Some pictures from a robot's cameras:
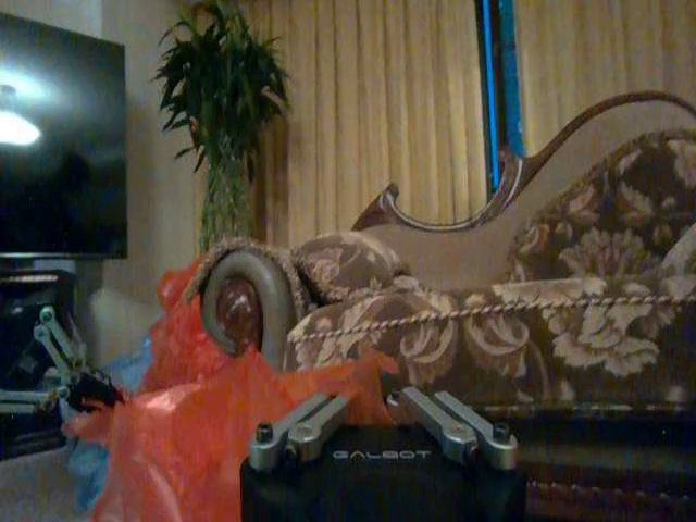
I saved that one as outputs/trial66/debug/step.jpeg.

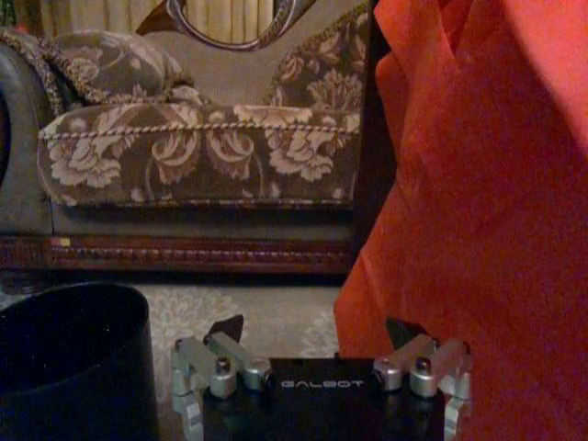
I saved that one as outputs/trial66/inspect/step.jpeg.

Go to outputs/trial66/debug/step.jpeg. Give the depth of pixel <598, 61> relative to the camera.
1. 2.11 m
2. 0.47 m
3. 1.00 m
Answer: 1
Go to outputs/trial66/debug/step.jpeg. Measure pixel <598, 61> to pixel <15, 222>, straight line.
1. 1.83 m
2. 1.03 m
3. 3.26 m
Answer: 3
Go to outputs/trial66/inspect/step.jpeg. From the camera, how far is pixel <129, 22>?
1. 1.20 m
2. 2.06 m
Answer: 2
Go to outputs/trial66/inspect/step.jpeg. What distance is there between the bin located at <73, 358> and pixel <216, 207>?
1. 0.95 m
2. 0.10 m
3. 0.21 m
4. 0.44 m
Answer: 4
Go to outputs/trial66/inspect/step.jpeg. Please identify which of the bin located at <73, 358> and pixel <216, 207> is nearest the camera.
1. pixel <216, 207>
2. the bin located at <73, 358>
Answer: 2
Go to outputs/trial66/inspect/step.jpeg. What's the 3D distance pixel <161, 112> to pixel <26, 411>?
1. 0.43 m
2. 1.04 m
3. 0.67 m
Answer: 3
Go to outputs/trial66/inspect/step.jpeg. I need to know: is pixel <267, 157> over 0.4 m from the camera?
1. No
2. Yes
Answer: 2
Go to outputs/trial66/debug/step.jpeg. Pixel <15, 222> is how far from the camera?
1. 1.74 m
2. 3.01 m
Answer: 1
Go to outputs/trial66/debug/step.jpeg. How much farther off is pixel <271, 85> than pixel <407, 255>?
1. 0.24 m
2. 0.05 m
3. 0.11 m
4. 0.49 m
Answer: 4
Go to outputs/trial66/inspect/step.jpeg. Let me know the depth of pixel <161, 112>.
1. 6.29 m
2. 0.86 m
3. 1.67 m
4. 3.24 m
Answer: 2
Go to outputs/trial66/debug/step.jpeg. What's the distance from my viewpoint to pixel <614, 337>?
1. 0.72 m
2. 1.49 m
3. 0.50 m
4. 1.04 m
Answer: 1
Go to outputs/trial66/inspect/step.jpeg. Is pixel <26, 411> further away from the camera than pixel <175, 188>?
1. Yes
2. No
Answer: 2
